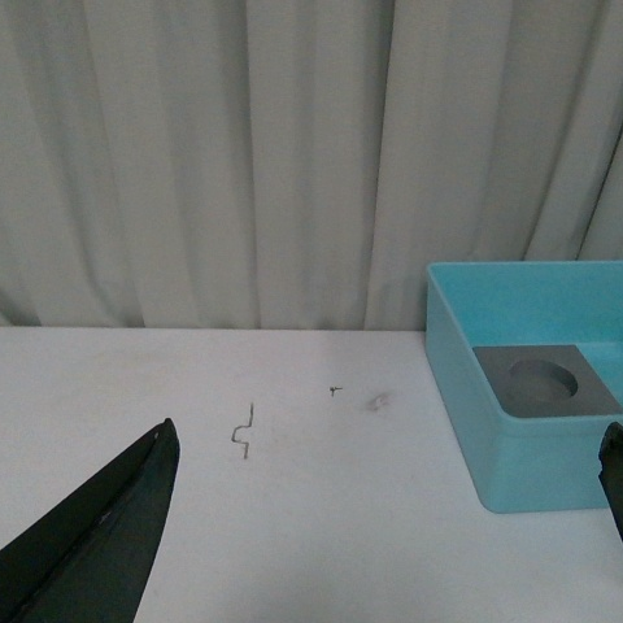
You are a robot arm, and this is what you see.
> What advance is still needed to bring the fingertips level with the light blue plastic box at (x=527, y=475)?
18.3 cm
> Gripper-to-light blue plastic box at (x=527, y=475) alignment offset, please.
13.0 cm right, 20.9 cm down
